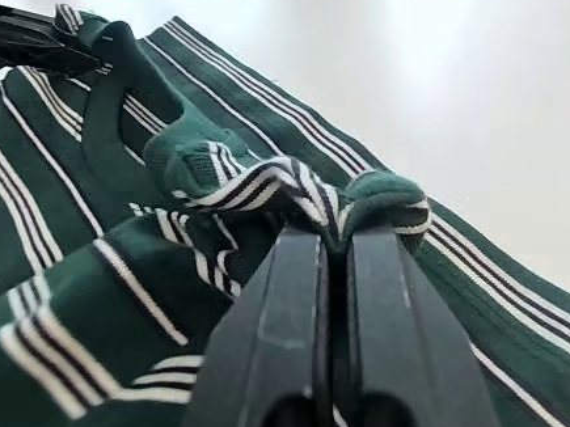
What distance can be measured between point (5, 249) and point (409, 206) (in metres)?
0.20

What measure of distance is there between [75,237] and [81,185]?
3.7cm

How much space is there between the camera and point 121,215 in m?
0.20

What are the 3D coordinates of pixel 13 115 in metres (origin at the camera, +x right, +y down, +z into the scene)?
(-0.175, -0.064, 0.278)

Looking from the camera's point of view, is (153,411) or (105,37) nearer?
(153,411)

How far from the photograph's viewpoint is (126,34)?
27.5 centimetres

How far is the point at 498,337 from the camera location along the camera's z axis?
4.49 inches

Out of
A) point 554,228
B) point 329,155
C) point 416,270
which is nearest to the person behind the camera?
point 416,270

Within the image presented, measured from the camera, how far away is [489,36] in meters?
0.23

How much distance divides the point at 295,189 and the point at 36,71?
0.28m

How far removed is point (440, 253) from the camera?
0.453ft

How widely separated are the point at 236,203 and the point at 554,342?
0.10 meters

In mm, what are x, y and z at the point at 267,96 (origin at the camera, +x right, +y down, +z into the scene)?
(-10, -70, 239)

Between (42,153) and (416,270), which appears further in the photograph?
(42,153)

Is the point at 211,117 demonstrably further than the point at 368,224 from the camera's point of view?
Yes

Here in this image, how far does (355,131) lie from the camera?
200 millimetres

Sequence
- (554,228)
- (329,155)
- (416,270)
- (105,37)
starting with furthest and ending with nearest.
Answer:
(105,37) → (329,155) → (554,228) → (416,270)

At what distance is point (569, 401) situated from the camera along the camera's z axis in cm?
10.0

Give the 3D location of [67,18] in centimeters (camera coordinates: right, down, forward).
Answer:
(-14.5, -13.1, 28.3)

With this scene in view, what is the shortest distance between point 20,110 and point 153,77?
0.10 m

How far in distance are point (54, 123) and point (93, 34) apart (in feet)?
0.21

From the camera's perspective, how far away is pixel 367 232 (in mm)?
80

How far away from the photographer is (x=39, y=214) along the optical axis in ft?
0.71
